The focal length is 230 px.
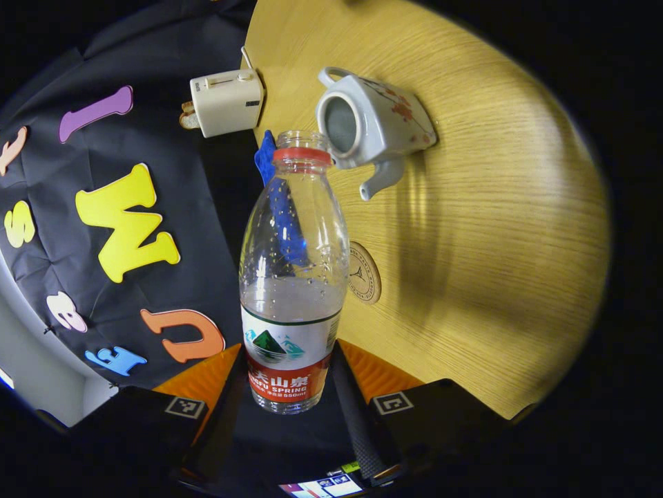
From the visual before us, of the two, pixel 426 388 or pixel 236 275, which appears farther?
pixel 236 275

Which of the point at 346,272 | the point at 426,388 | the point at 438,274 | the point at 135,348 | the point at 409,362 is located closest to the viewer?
the point at 426,388

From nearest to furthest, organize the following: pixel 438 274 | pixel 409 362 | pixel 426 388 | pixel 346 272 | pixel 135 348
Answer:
pixel 426 388, pixel 346 272, pixel 438 274, pixel 409 362, pixel 135 348

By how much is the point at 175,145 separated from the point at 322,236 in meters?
0.612

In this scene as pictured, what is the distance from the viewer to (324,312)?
0.101 m

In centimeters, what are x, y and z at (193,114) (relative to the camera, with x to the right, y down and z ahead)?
(-29.2, -35.7, 33.8)

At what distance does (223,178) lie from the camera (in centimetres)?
51.1

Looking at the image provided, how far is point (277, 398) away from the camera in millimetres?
104

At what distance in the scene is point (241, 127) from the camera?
1.407 feet

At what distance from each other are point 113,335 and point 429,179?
1024mm

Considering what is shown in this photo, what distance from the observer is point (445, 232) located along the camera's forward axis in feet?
0.559

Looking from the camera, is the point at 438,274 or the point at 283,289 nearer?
the point at 283,289

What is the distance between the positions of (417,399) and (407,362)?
0.238 meters

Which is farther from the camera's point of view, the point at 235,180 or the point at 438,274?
the point at 235,180

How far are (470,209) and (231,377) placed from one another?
0.645ft

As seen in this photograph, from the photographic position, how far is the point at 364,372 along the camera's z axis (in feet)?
0.325

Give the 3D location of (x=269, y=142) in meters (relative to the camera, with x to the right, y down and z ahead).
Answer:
(-0.127, -0.272, 0.426)

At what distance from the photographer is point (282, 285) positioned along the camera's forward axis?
9.4cm

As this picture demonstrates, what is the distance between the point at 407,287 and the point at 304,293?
174 millimetres

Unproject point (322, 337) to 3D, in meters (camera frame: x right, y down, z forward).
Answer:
(-0.003, 0.050, 0.103)

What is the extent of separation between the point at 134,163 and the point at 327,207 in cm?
65.1

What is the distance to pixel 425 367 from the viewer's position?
231 millimetres

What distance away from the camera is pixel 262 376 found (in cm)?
10.2
